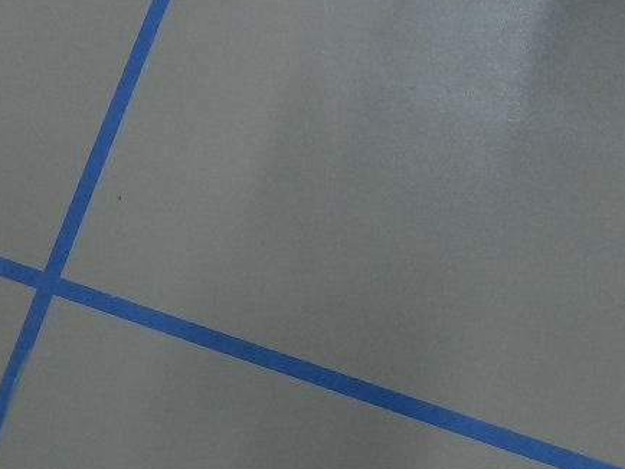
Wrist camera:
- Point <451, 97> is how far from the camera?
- 36.4 cm
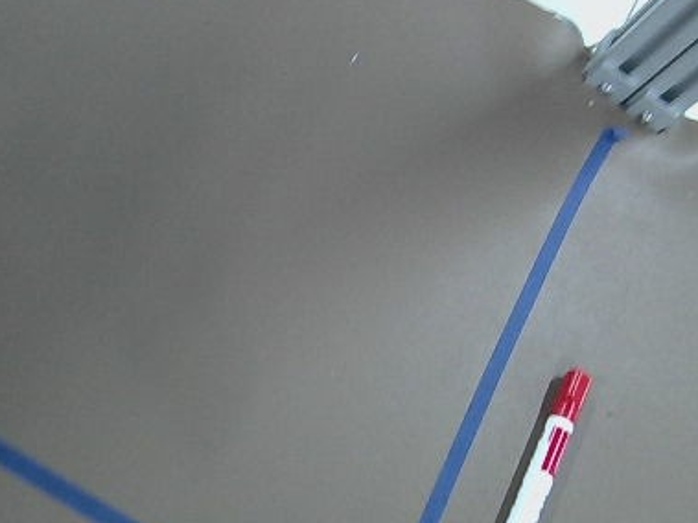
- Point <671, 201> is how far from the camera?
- 56.0 cm
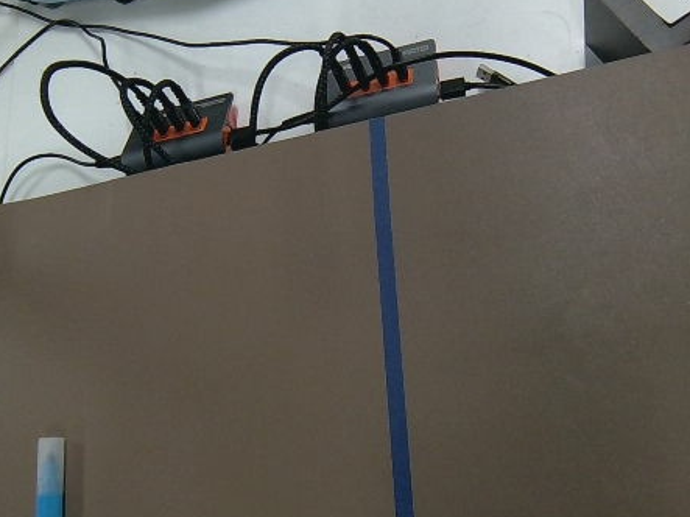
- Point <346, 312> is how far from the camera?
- 42.4 cm
